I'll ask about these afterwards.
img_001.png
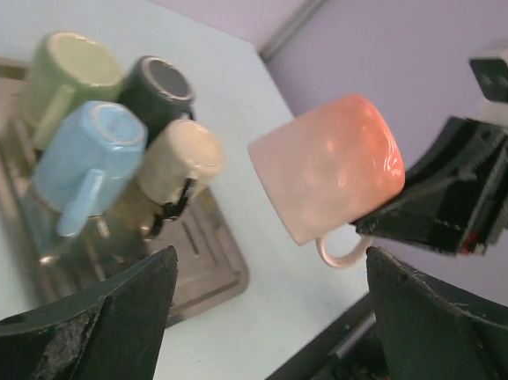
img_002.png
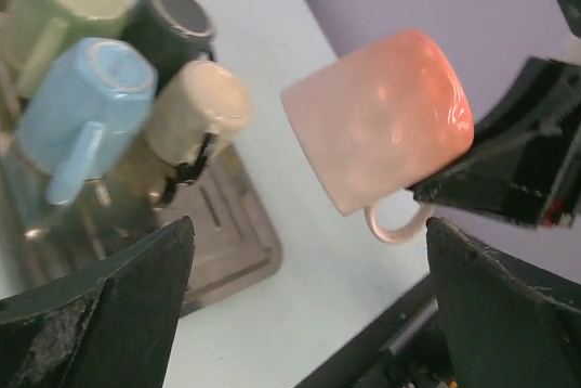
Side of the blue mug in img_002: left.
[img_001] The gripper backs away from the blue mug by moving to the right.
